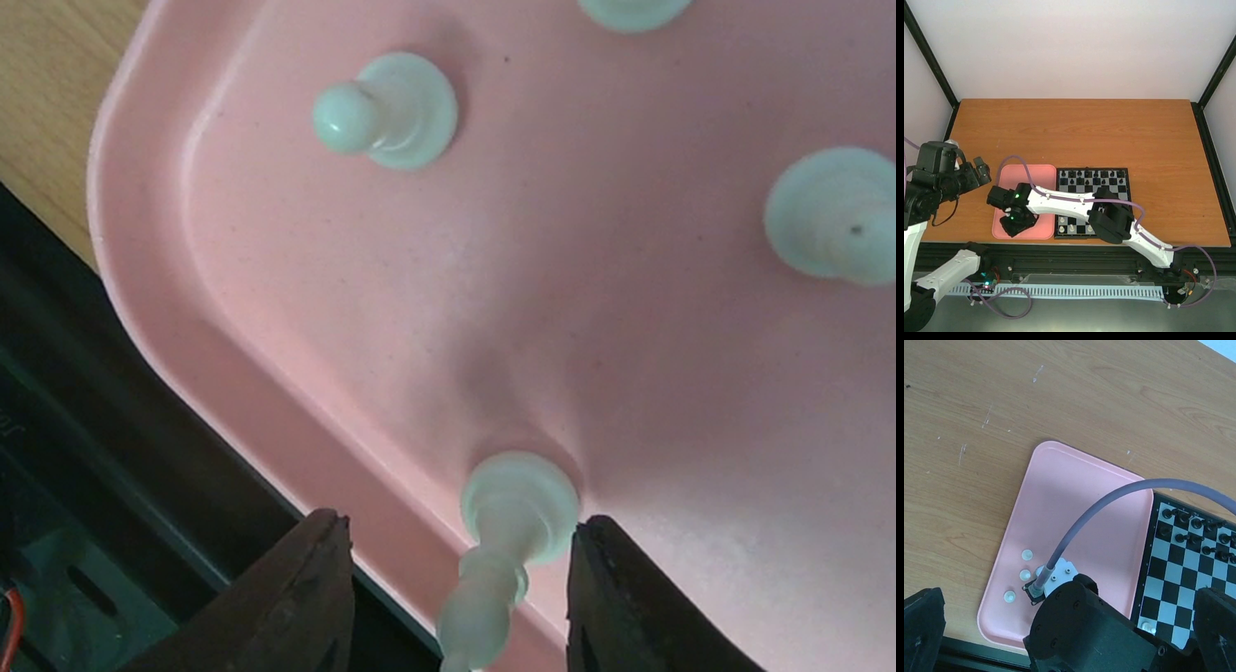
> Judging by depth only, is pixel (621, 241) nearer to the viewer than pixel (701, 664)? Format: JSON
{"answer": false}
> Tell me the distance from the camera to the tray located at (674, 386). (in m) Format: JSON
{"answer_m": 0.094}
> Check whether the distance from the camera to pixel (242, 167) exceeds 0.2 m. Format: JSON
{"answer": false}
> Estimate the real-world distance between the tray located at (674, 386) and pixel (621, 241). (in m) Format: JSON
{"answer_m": 0.023}
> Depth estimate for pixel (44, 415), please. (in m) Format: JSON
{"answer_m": 0.150}
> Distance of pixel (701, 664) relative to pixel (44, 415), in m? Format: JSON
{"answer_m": 0.149}
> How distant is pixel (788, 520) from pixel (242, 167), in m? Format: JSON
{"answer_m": 0.101}
